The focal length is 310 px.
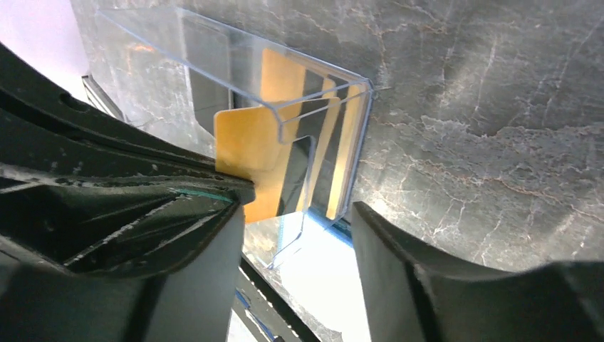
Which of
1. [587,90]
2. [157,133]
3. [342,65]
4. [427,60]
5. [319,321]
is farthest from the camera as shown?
[157,133]

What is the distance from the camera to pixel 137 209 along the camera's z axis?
122 millimetres

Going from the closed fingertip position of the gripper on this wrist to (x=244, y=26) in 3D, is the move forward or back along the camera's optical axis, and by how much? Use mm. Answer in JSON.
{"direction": "forward", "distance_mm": 52}

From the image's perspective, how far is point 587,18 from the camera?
9.0cm

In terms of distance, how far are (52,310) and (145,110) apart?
0.427m

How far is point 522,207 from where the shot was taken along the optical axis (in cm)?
12.1

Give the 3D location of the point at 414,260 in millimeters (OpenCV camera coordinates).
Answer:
(29, 22, 78)

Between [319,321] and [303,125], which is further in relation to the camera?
[319,321]

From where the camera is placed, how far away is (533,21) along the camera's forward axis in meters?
0.098

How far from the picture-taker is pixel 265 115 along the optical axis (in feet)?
0.421

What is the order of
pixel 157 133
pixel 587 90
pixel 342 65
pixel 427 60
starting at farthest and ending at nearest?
pixel 157 133
pixel 342 65
pixel 427 60
pixel 587 90

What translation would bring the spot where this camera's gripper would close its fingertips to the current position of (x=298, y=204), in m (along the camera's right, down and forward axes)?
(0.000, 0.001, 0.028)

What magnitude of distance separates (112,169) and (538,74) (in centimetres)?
14.7

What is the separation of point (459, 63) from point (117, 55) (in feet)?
1.458

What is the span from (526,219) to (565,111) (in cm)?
4.5

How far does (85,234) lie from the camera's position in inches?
4.58

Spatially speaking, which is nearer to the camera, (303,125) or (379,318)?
(379,318)

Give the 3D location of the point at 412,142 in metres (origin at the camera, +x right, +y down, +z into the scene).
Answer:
(0.053, -0.014, 0.146)

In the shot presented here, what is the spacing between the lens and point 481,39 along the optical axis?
0.362ft

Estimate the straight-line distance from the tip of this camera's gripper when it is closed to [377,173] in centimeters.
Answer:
5.0

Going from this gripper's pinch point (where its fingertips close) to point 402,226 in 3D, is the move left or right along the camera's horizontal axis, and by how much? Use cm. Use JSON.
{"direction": "right", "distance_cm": 5.7}

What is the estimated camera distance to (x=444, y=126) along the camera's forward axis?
132mm

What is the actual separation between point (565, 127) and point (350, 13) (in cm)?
9.8

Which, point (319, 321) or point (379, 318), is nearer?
point (379, 318)

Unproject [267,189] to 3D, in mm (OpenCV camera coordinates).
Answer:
(-17, 8, 155)

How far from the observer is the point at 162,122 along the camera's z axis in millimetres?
381

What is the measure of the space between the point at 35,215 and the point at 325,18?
147 mm
